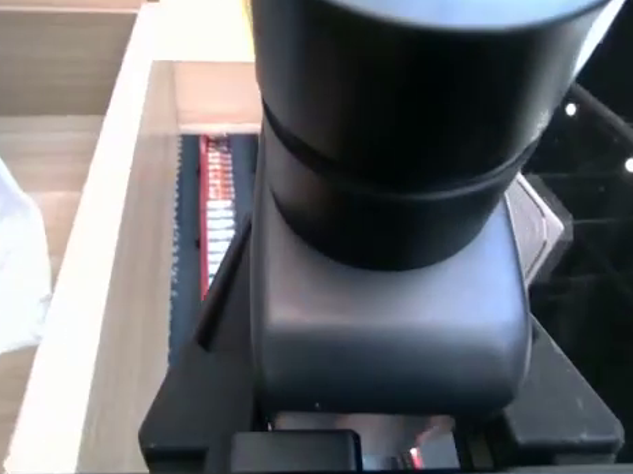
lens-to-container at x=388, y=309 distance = 6.7 centimeters
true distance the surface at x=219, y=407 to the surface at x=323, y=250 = 3.1 centimeters
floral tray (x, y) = floral tray not visible
